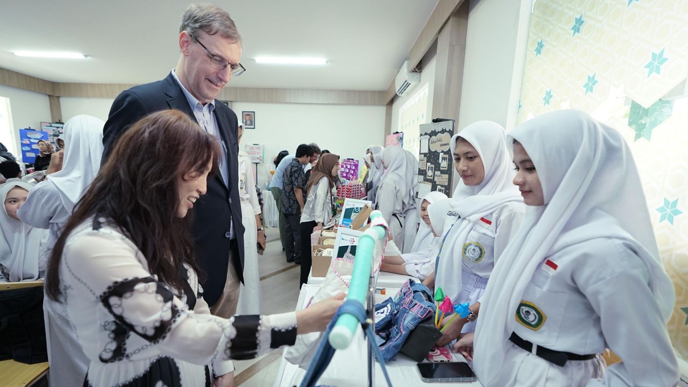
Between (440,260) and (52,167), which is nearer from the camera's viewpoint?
(440,260)

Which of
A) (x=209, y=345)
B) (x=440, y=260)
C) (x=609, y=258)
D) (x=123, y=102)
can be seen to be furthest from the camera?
(x=440, y=260)

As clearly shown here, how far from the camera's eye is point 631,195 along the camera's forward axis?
2.56ft

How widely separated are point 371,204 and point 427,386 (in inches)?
46.8

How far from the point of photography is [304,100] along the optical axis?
25.7 feet

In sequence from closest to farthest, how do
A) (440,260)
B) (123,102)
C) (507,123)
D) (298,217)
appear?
(123,102), (440,260), (507,123), (298,217)

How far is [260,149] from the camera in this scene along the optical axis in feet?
25.8

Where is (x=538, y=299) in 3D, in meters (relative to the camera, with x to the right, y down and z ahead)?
(0.57, 0.31, 0.85)

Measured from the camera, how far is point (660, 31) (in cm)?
105

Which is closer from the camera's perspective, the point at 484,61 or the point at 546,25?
the point at 546,25

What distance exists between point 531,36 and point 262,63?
188 inches

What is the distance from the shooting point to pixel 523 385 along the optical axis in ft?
2.83

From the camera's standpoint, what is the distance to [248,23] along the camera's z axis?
12.2 feet

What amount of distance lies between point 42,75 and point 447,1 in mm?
9230

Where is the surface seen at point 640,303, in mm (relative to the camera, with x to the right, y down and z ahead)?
(704, 262, 690)

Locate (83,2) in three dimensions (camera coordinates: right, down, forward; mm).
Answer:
(-2924, -2141, 3262)

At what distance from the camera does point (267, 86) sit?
24.9ft

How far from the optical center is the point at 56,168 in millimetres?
2496

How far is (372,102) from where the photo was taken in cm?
780

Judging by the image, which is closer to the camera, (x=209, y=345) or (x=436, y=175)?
(x=209, y=345)

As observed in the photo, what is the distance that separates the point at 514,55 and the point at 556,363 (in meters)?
1.95

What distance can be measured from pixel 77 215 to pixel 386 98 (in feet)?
25.1

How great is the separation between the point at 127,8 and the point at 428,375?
458 cm
